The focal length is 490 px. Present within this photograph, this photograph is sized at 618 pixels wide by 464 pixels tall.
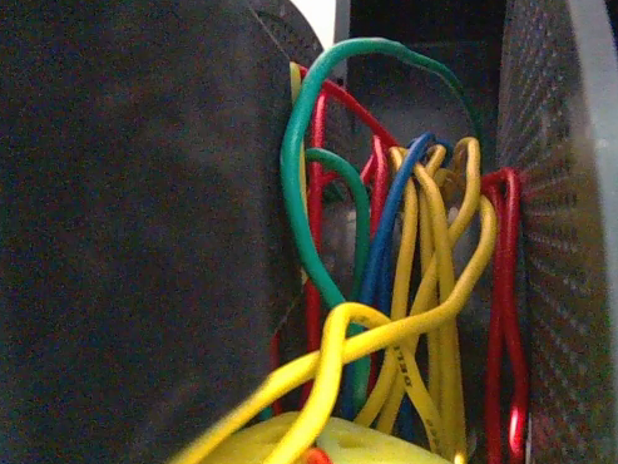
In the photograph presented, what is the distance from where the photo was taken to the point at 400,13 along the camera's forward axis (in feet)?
1.199

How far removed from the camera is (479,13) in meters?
0.360

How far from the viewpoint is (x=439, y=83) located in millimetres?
367

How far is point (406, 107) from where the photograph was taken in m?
0.359
